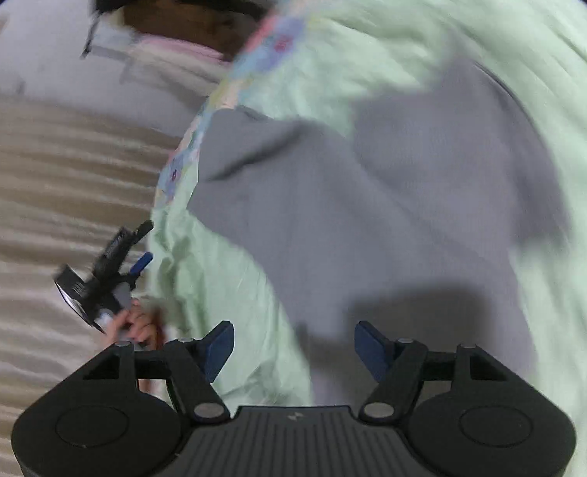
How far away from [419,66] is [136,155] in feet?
5.309

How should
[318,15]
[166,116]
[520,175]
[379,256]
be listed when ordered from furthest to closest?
[166,116] > [318,15] > [379,256] > [520,175]

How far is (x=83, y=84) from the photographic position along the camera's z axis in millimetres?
1132

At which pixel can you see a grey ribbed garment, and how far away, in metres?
(370, 207), 0.266 metres

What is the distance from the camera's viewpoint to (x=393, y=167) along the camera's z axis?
24.9cm

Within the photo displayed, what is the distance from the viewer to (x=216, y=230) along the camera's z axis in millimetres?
492

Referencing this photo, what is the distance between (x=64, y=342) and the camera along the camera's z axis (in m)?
0.805

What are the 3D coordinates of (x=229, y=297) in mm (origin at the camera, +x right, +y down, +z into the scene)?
(-100, 91, 438)

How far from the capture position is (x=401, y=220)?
236mm

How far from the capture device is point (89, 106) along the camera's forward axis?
1276 millimetres

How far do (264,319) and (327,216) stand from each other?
0.157m

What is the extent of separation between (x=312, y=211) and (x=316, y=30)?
0.253m

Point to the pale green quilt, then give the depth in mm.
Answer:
[231, 308], 429 mm

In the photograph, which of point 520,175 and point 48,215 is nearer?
point 520,175

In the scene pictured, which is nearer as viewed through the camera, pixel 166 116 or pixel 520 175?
pixel 520 175

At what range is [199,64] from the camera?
2.929ft

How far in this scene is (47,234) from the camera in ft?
3.211

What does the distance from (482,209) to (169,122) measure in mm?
1808

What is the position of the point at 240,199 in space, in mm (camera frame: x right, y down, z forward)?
(-82, -61, 440)
